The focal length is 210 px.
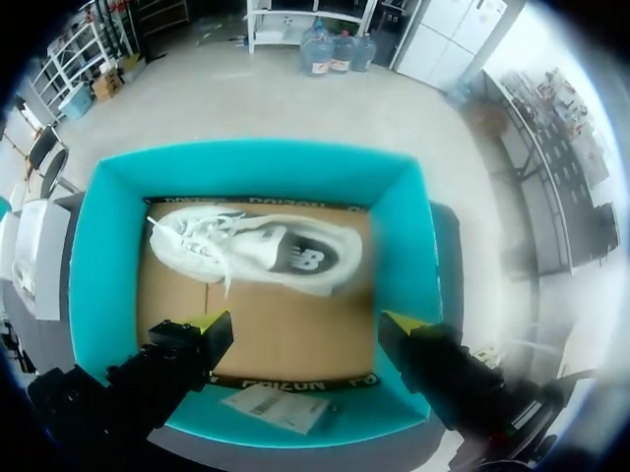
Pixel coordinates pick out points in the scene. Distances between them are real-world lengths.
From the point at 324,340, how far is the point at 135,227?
0.35 m

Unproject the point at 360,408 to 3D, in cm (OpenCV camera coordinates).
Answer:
(6.0, 19.9, 17.5)

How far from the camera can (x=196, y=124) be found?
122.0 cm

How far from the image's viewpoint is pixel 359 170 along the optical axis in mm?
222

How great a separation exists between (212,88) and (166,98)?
495mm

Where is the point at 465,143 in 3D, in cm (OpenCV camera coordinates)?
(160.4, -96.7, 152.0)

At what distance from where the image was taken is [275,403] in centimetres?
18.4

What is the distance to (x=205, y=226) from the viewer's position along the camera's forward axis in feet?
0.70

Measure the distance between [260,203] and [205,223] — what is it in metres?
0.11

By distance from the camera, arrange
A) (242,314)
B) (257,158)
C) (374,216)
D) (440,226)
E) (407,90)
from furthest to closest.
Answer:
1. (407,90)
2. (440,226)
3. (374,216)
4. (242,314)
5. (257,158)

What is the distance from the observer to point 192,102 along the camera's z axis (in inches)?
50.56

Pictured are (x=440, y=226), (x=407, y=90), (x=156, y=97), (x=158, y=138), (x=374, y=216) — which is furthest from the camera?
(x=407, y=90)

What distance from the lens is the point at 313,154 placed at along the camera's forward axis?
19.9cm

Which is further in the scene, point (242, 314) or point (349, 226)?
point (349, 226)

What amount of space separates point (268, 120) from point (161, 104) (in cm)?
115.7

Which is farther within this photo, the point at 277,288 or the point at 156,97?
the point at 156,97

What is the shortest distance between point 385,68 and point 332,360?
2.74 m

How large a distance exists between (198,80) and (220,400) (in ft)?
7.64

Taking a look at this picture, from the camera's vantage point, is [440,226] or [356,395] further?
[440,226]

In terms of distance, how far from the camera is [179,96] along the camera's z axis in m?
1.30

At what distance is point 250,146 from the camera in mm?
184

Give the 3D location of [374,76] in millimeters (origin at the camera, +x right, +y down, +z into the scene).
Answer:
(687, -1685, 1609)

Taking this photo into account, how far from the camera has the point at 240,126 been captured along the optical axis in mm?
1236
